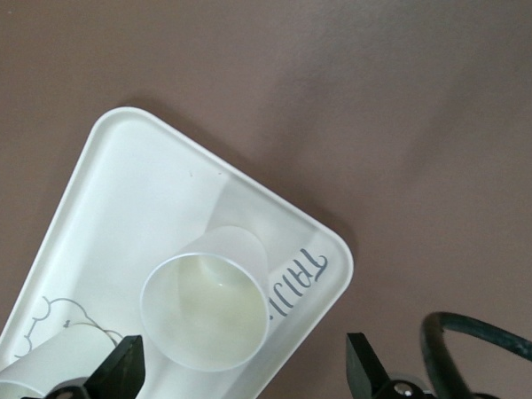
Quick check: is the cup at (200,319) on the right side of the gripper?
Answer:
no
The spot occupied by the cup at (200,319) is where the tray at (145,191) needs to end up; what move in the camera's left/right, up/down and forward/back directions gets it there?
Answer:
right 4.9 centimeters, down 9.0 centimeters and back 3.3 centimeters
